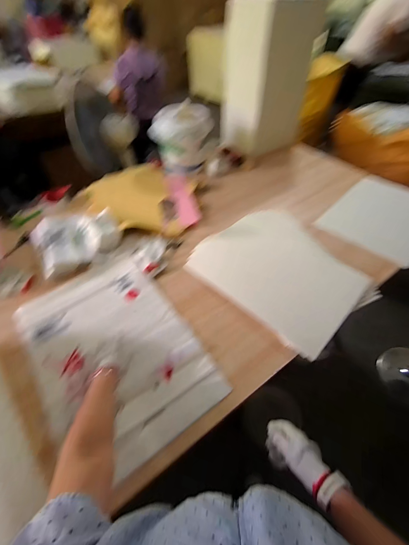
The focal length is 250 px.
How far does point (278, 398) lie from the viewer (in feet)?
3.74

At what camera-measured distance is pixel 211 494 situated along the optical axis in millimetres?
336

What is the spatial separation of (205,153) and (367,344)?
1.50m

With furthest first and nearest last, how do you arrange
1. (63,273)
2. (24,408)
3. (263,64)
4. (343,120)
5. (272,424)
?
(343,120), (263,64), (63,273), (24,408), (272,424)

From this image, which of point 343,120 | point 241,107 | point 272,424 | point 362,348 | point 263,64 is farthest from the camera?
point 343,120

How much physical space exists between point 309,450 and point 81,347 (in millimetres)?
609

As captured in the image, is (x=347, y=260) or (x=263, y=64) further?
(x=263, y=64)

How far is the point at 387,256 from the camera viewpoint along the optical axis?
839 mm

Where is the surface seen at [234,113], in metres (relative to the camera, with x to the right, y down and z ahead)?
(0.162, -0.850, 1.315)

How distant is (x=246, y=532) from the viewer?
26.8cm

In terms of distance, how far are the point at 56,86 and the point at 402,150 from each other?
2.44 m

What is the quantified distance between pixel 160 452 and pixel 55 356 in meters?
0.38

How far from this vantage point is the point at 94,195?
1127 mm

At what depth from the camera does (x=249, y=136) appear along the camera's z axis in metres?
1.29

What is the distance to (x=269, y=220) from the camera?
104.6 cm

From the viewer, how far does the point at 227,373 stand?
66.6 centimetres

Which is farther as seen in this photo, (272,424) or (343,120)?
(343,120)

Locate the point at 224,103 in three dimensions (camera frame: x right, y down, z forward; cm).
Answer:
(11.3, -93.6, 136.1)

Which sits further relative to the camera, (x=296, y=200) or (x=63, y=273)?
(x=296, y=200)

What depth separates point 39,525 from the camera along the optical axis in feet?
0.90

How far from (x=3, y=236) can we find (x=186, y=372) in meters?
0.94

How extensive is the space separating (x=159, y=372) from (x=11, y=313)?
1.732ft

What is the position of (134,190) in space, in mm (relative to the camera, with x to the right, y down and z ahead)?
(-320, -375, 1127)
